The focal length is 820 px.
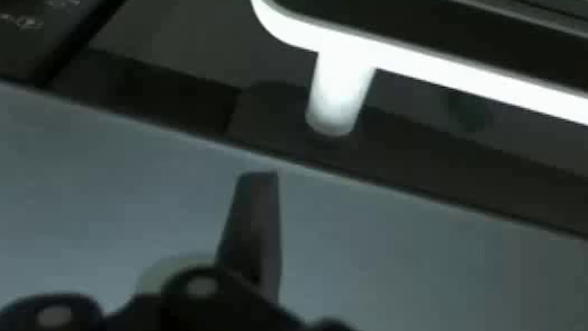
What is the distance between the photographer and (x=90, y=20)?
0.205 m

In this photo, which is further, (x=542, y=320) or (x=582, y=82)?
(x=542, y=320)

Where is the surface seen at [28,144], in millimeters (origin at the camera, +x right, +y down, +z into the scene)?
(-56, -5, 180)

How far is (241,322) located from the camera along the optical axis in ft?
0.360

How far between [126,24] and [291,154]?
0.065 metres

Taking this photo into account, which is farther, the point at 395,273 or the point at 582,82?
the point at 395,273

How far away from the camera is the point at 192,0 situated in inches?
9.46

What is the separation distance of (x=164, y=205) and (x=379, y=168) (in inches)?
1.90

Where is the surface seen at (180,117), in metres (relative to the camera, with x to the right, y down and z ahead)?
(-0.024, -0.010, 0.180)

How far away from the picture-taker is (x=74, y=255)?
0.628 feet

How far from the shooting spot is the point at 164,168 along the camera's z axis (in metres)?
0.180

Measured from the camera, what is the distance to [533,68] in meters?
0.165

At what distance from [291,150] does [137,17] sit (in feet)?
0.219

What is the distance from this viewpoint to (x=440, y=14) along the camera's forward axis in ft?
0.574

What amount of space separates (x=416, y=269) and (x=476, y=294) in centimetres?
1.5

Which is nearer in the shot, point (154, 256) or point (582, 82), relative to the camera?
point (582, 82)

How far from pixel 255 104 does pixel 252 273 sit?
74mm

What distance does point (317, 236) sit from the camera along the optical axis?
0.189 meters

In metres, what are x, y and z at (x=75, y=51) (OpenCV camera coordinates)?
(-0.051, -0.027, 0.195)

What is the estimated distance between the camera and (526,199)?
0.618 ft

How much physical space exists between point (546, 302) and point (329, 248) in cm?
5.2
